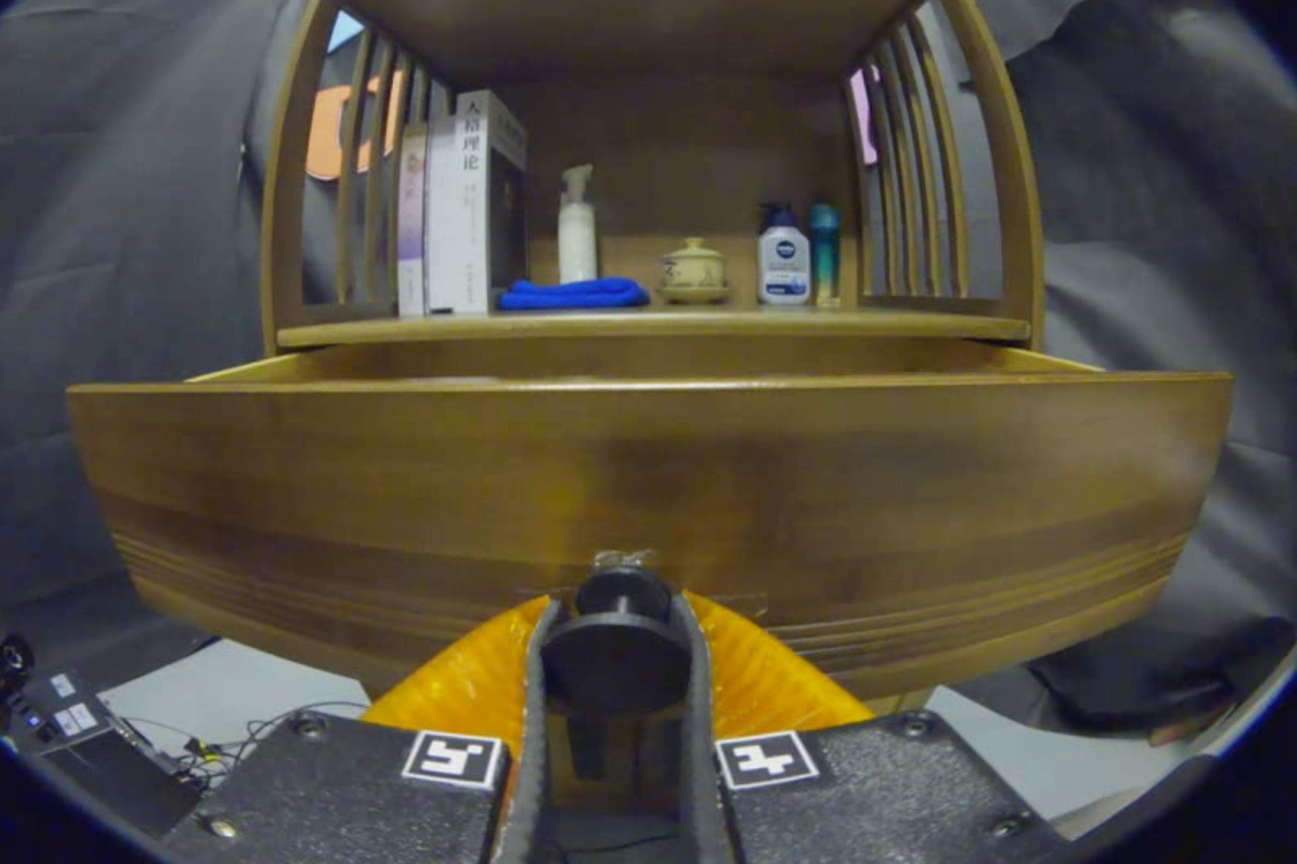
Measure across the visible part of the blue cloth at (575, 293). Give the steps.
True span ≈ 14.2 cm
Edges: (500, 296), (644, 291)
Apparent span = √((644 − 500)² + (296 − 291)²) = 144 px
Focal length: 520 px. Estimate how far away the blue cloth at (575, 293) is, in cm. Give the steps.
Depth = focal length × true span / apparent span = 520 × 14.2 / 144 = 51.3 cm
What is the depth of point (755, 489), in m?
0.131
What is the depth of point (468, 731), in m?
0.071
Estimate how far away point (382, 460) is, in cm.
13.4
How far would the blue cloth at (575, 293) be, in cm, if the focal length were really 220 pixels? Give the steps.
Depth = focal length × true span / apparent span = 220 × 14.2 / 144 = 21.7 cm
